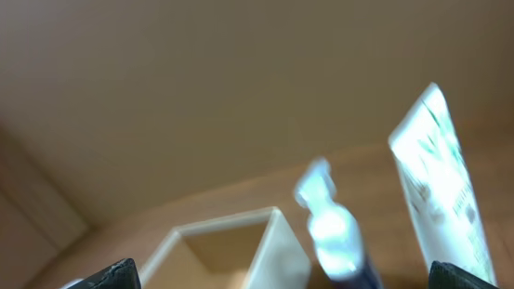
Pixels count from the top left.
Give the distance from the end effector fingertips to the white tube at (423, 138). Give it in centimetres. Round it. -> That's about 13 centimetres.
